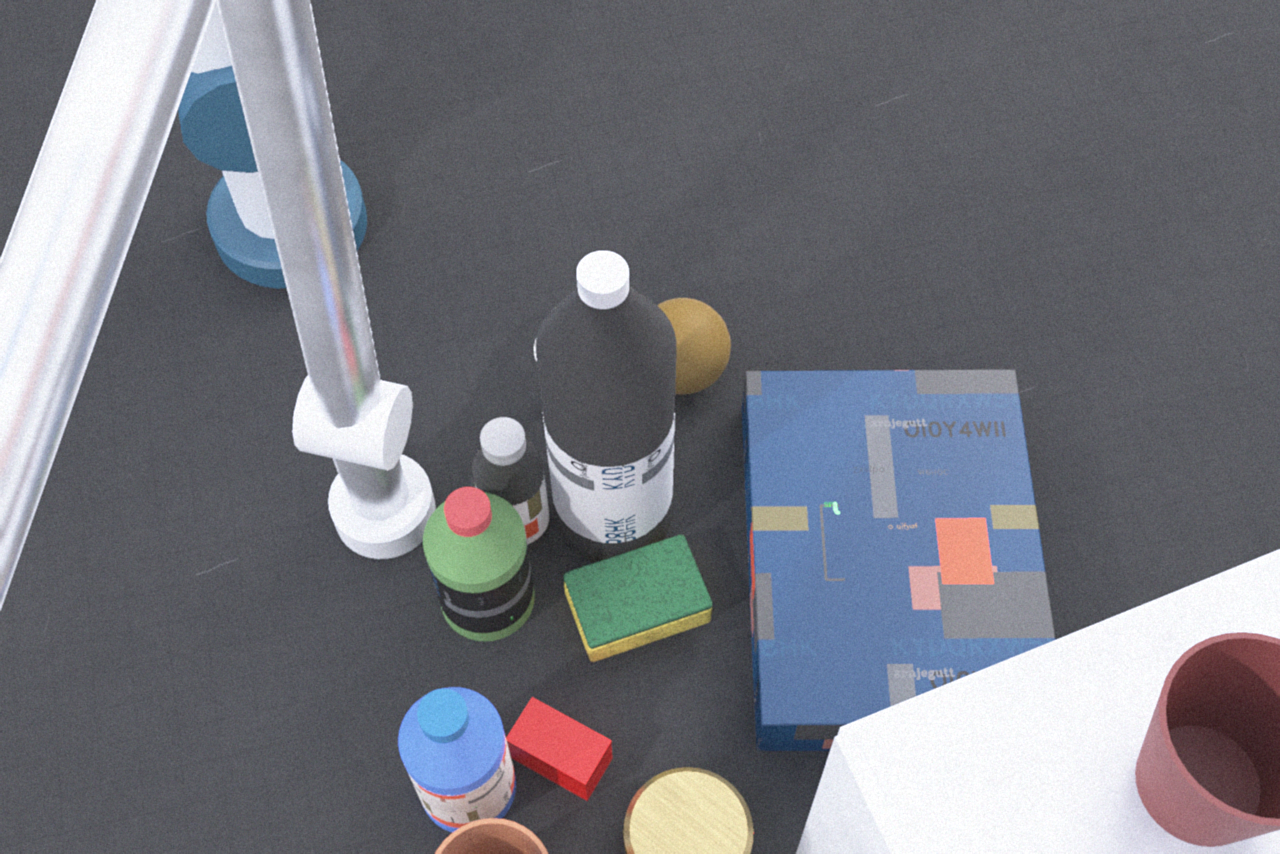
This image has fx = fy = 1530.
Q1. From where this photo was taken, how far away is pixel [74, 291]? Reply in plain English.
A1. The z-distance from the camera to pixel [74, 291] is 23.9 inches.

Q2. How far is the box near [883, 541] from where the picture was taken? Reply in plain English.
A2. The photo places the box near [883, 541] at a depth of 42.3 inches.

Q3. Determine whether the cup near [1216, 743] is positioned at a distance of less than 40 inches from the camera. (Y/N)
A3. Y

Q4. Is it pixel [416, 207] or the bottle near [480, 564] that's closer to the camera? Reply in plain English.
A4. The nearer to the camera, of pixel [416, 207] and the bottle near [480, 564], is the bottle near [480, 564].

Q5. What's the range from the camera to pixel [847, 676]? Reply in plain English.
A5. From the look of it, pixel [847, 676] is 40.3 inches from the camera.

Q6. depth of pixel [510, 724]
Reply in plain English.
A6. Measured from the camera, pixel [510, 724] is 42.0 inches away.

